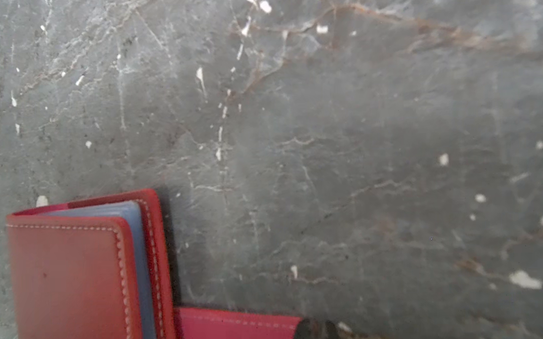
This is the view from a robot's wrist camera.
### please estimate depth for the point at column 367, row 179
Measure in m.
0.091 m

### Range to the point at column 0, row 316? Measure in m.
0.204 m

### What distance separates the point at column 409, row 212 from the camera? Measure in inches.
3.4 in

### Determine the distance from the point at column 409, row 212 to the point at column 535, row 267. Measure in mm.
30 mm

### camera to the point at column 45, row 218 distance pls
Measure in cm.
13.7 cm

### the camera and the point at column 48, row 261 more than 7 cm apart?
yes

